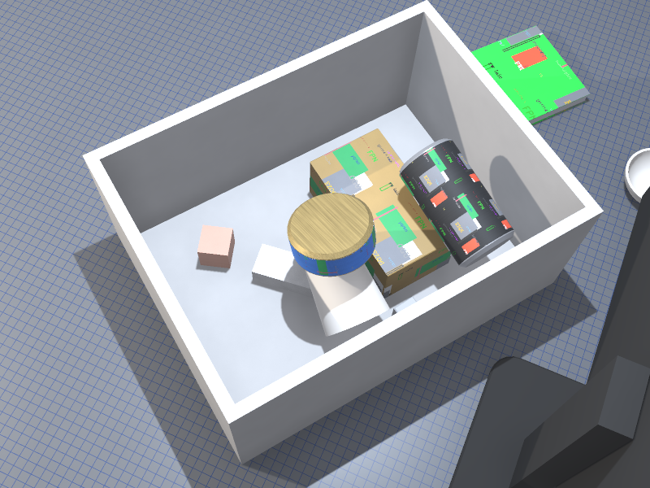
Operator: So how far is the surface at 138,234 from the can at 456,202?
Robot: 12.2 inches.
Operator: What's the camera depth reading for the can at 456,202?
Robot: 31.7 inches.
Operator: i need the depth for the surface at 138,234
Robot: 29.2 inches.
Operator: Measure how far the block at 280,271 and the surface at 148,235 are from each other.
Robot: 6.5 inches.
Operator: How far off is the box at 390,207 from whoever took this picture?
Robot: 34.5 inches.
Operator: Could you work out the distance between the box at 390,207 and the surface at 57,109?
Robot: 17.4 inches.
Operator: Estimate the camera's range to the block at 280,271.
Robot: 34.9 inches.
